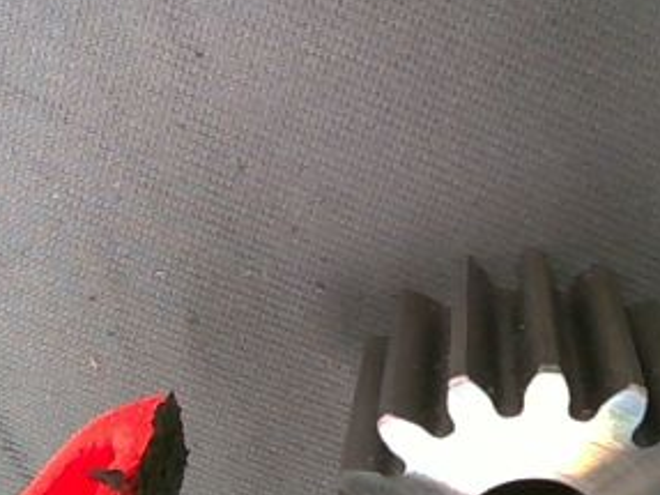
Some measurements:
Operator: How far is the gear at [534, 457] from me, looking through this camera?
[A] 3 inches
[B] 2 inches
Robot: A
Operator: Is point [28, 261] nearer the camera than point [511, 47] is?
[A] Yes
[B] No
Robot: B
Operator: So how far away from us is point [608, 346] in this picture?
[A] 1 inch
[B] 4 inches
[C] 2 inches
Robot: B
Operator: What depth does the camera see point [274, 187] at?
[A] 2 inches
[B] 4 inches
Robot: B
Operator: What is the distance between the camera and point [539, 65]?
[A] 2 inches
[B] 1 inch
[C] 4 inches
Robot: C
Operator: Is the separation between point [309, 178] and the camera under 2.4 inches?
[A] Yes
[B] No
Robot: B
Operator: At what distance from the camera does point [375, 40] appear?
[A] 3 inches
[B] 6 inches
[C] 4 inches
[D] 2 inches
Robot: C
